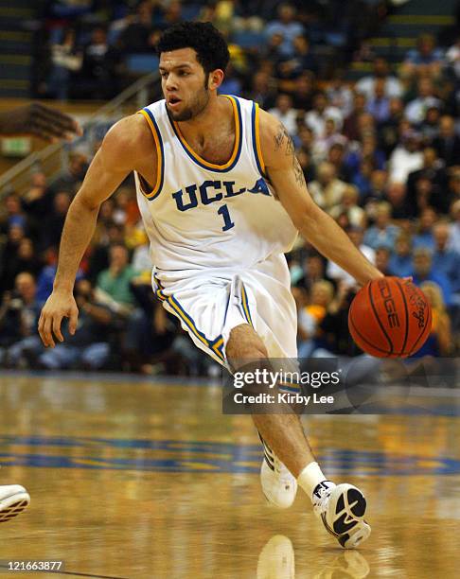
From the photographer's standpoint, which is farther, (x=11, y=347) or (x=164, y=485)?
(x=11, y=347)

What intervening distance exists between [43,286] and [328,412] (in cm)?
511

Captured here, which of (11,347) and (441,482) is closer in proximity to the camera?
(441,482)

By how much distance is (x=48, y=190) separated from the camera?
15445 mm

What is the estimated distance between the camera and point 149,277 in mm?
13125

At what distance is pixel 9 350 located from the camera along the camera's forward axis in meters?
13.3

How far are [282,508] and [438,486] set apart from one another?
0.95 m

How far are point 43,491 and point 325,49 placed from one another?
1261 centimetres

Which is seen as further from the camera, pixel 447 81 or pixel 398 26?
pixel 398 26

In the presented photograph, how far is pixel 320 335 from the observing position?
38.0 feet

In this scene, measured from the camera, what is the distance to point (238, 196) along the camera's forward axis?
16.8 ft

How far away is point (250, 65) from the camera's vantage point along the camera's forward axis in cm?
1628

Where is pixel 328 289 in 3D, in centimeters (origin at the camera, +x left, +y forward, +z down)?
(-97, 1193, 0)

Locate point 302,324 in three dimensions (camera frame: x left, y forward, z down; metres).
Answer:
(-0.70, 11.77, 0.34)

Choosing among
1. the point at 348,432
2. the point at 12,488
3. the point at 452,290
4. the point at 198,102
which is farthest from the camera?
the point at 452,290

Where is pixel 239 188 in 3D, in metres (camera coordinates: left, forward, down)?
(-0.04, 5.07, -0.42)

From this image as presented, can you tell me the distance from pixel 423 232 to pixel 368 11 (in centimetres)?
621

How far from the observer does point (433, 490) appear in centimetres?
561

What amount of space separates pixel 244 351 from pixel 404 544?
0.92 metres

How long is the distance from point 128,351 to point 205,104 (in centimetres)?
794

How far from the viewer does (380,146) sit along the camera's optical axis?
14.3 m

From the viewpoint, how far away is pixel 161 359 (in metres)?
12.7

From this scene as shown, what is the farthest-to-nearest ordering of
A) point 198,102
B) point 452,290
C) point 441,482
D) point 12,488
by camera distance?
point 452,290 → point 441,482 → point 198,102 → point 12,488
